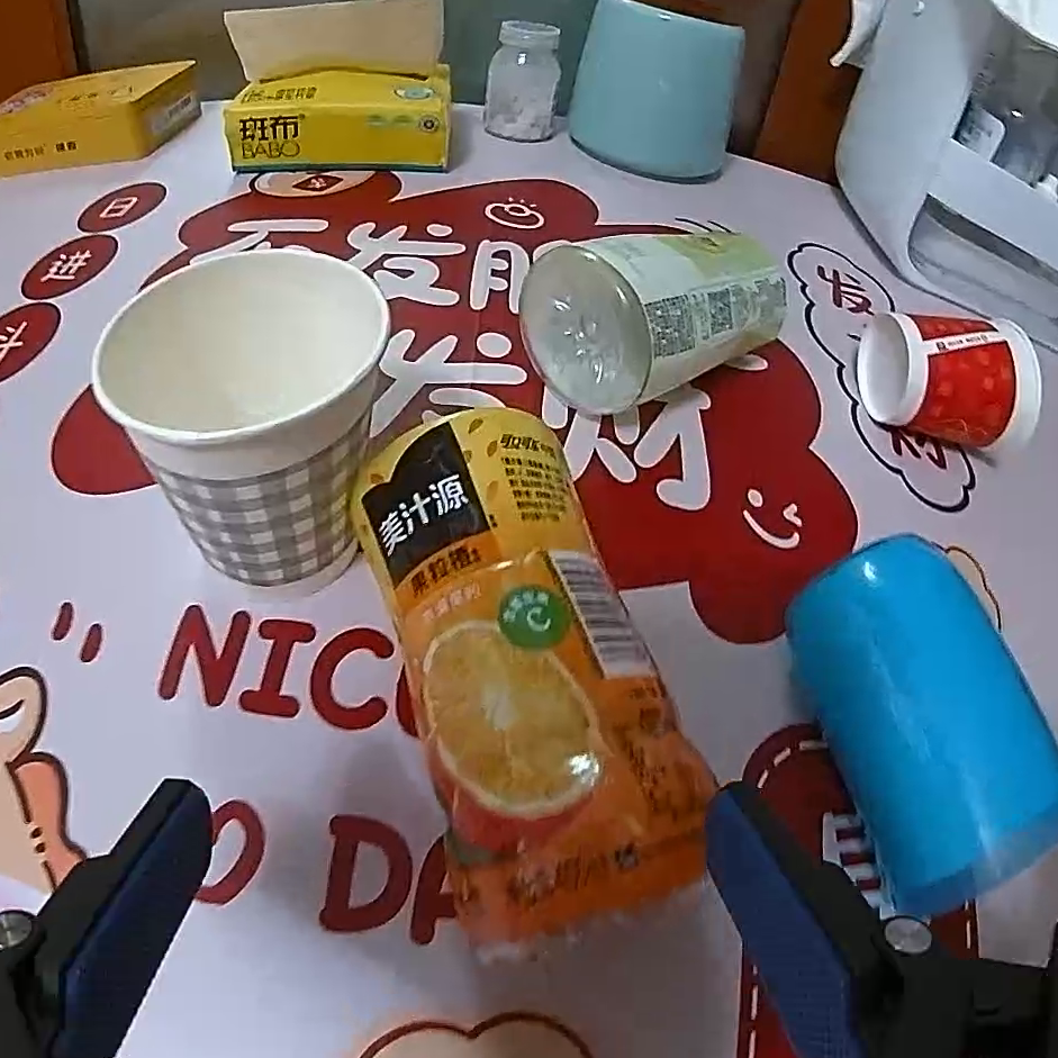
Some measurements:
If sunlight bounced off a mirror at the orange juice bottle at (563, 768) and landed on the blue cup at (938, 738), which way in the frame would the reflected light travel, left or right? right
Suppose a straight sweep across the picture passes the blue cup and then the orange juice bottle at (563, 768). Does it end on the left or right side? left
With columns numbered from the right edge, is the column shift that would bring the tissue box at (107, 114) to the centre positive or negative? negative
